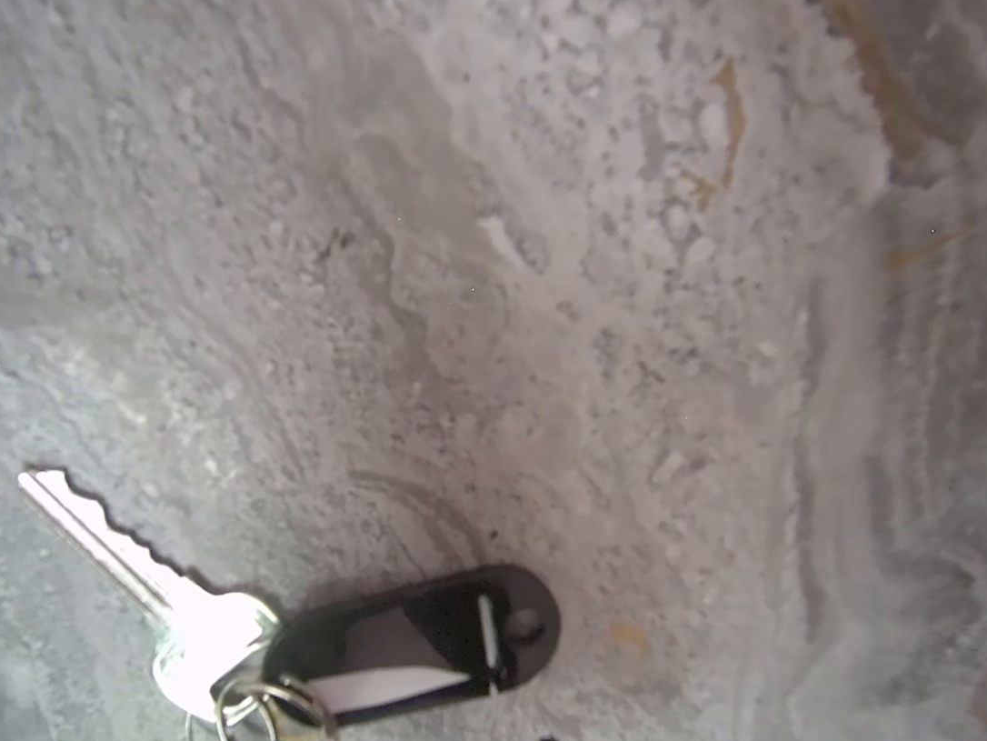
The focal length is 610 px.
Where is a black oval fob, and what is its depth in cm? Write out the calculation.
Location: (448, 639)
Endpoints: (294, 678), (558, 613)
Size in pixels = sqrt((558 - 294)^2 + (678 - 613)^2) = 272 px
Real size ≈ 4.6 cm
Depth = focal length * real size / size in pixels = 610 * 4.6 / 272 = 10.3 cm
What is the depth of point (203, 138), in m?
0.08
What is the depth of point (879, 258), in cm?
8.4
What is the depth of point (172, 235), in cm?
8.2
